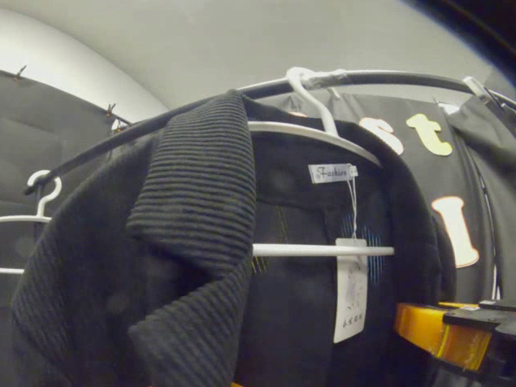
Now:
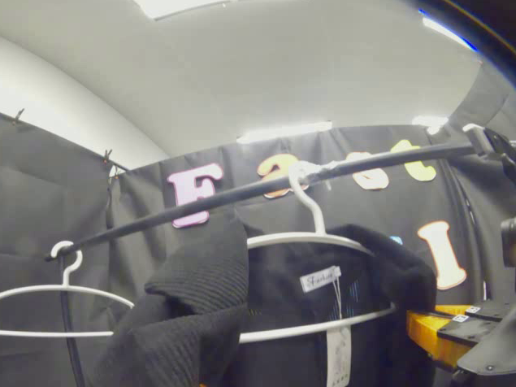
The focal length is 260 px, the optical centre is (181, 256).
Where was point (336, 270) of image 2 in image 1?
[351, 168]
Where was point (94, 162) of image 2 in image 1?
[96, 115]
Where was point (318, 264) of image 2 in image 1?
[330, 158]
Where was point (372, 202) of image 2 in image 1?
hidden
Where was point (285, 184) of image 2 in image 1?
[287, 87]
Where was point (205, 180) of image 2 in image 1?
hidden
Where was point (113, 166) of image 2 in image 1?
[116, 119]
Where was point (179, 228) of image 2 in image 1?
hidden
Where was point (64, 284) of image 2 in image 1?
[38, 215]
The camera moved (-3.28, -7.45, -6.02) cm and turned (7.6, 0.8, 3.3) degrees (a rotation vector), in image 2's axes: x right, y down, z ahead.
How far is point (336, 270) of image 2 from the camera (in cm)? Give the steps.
Same point in image 1: (351, 168)
Lens distortion: too large to triangulate
Estimated depth ≈ 24.0 cm
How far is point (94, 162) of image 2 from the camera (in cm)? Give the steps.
Same point in image 1: (96, 115)
Lens distortion: too large to triangulate
Estimated depth ≈ 136.5 cm
